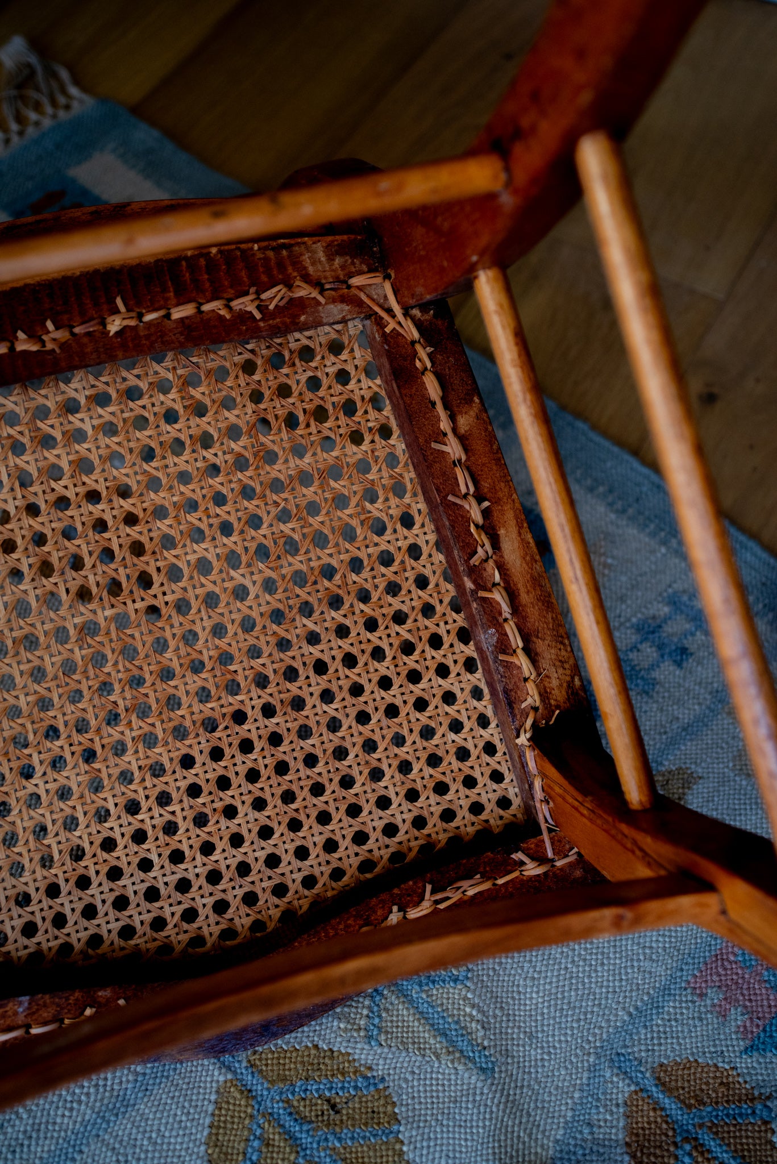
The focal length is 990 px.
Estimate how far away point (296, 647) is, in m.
0.73
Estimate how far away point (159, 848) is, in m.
0.70
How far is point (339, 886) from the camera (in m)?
0.71
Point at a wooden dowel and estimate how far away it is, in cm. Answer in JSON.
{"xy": [568, 537], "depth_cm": 58.5}
